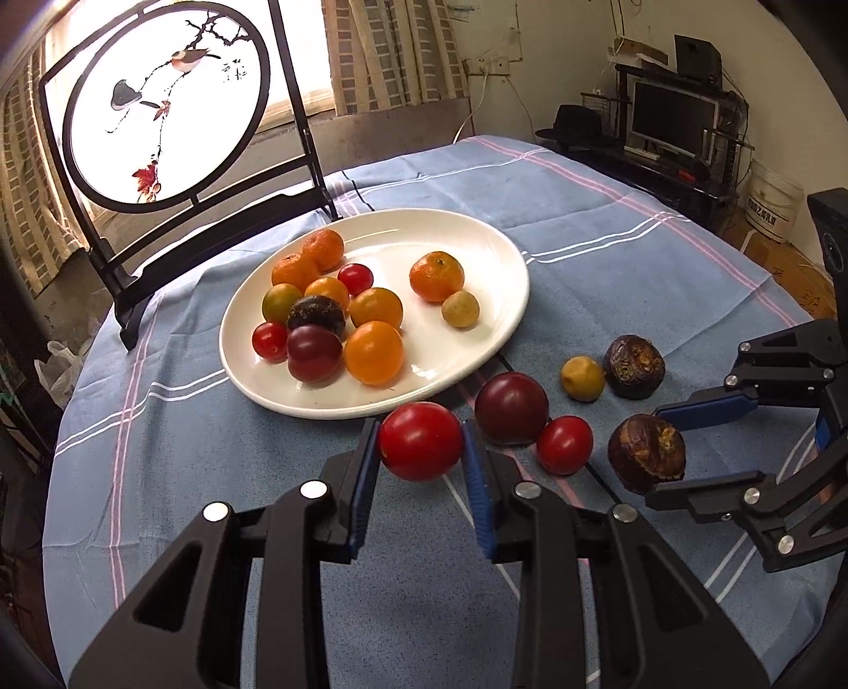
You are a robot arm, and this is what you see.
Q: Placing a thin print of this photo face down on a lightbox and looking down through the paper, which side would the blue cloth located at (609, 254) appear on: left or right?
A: left
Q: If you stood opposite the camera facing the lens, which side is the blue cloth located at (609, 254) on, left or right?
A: left
